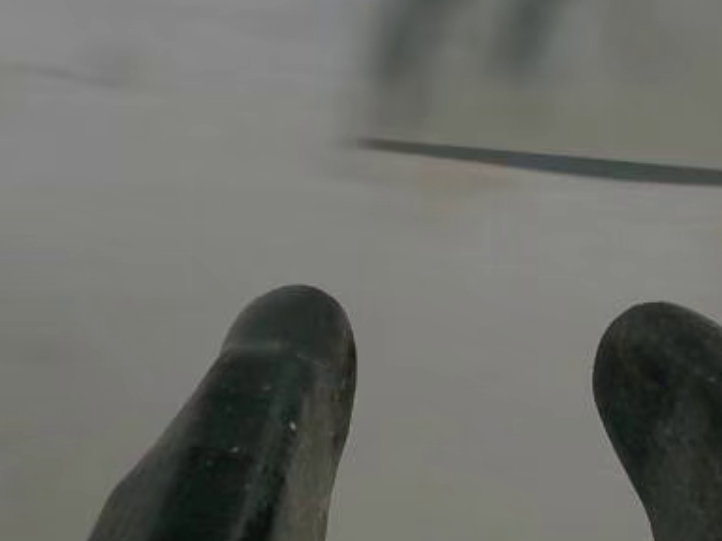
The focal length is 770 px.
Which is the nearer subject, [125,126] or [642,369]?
[642,369]

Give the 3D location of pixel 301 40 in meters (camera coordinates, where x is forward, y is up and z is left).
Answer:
(0.441, 0.131, 0.033)

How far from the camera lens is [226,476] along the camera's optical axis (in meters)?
0.062

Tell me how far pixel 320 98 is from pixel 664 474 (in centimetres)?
39.4

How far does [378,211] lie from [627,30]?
182 millimetres

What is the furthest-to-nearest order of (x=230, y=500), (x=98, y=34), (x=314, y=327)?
(x=98, y=34) > (x=314, y=327) > (x=230, y=500)

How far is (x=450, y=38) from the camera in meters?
0.439

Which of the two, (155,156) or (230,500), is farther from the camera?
(155,156)

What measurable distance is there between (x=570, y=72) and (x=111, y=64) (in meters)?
0.265

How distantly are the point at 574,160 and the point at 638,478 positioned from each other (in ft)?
1.313

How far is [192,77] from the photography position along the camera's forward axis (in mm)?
448

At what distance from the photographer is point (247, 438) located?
0.066 meters

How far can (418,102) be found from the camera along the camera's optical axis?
0.452 meters

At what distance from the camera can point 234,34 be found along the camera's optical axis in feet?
1.443

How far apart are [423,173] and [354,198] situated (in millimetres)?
45

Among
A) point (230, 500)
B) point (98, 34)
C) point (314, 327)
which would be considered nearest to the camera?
point (230, 500)

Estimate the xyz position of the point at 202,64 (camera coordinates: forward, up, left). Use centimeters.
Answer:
(44.5, 11.7, 9.0)

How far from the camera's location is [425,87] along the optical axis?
449 mm

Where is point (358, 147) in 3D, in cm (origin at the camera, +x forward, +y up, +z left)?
(46.1, 7.3, 0.1)

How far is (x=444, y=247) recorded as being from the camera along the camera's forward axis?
0.483m

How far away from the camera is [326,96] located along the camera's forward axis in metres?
0.451

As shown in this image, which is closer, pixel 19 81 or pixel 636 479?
pixel 636 479
